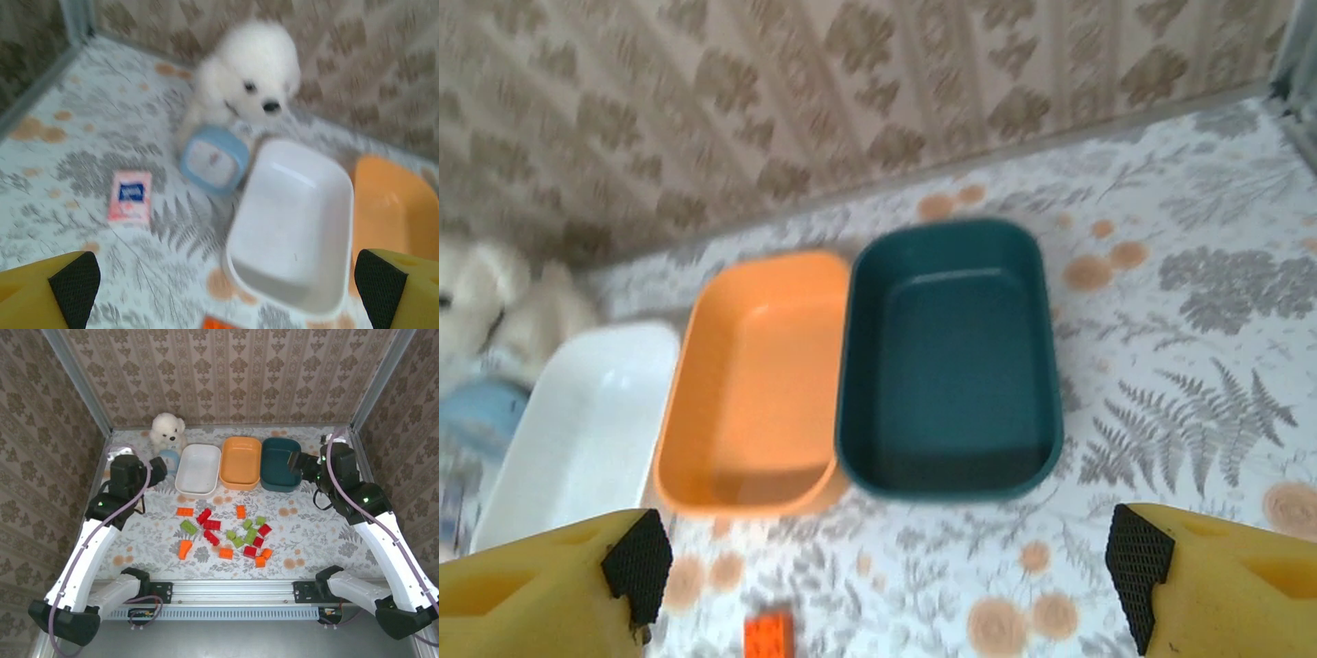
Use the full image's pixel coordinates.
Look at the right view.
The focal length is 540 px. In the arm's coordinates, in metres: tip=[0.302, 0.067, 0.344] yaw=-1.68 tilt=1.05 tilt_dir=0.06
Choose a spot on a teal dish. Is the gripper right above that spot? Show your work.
Teal dish: pixel (953, 364)
Going straight down, the gripper lands at: (1027, 638)
Gap right in the picture ≈ -0.029 m
Gap up in the picture ≈ 0.213 m
Picture right, in the arm's axes = (cos(yaw), sin(yaw)) = (cos(-1.68), sin(-1.68)) = (-0.109, -0.994)
Picture up, in the arm's axes = (-sin(yaw), cos(yaw)) = (0.994, -0.109)
Move = gap right × picture right + gap up × picture up = -0.029 × (-0.109, -0.994) + 0.213 × (0.994, -0.109) = (0.215, 0.006) m
Goal = tip + move = (0.302, 0.067) + (0.215, 0.006) = (0.517, 0.073) m
Length of the move = √(0.215² + 0.006²) = 0.215 m
Lined up (within 0.02 m)? 0.215 ≥ 0.02, so no
